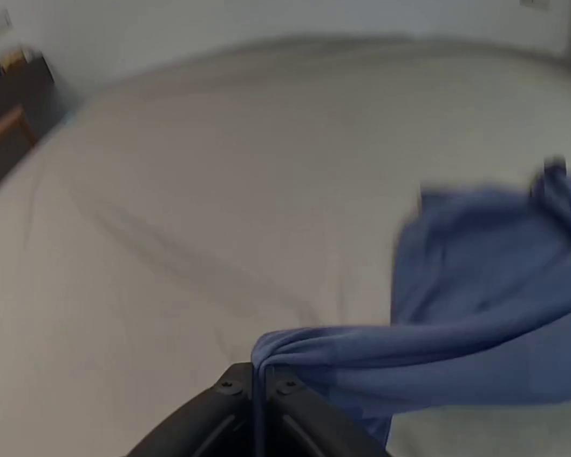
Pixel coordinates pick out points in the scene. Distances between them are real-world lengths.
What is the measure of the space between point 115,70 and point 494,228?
1.298m

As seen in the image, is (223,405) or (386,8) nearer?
(223,405)

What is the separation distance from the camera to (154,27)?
2.906 feet

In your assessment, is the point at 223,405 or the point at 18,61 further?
the point at 18,61

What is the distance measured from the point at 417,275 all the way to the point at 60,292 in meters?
0.395

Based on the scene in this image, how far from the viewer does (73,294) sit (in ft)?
0.967

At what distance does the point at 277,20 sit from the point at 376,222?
0.919 m

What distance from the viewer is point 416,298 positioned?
243mm

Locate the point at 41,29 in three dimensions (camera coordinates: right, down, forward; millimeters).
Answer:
(-968, -823, 797)

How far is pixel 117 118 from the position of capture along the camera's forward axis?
67.1 cm

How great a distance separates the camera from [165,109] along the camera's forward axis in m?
0.651

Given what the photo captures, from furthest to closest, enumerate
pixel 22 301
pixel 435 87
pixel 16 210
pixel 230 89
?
pixel 230 89 → pixel 435 87 → pixel 16 210 → pixel 22 301

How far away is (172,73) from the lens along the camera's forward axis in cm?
87.2

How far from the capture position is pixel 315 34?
938 millimetres

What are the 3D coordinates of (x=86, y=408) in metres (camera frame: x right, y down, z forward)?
(-0.174, 0.161, 0.202)

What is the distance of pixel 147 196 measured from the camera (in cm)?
41.0

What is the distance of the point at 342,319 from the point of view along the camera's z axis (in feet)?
0.821

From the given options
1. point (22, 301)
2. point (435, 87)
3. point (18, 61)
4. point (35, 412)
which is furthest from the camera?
point (18, 61)

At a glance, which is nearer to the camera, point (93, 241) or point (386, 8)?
point (93, 241)

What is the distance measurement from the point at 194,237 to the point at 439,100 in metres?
0.522

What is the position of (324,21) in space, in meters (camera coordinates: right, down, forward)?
(0.146, -0.711, 0.902)

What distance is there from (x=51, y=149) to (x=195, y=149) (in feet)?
1.603

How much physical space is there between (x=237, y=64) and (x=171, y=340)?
0.811 meters
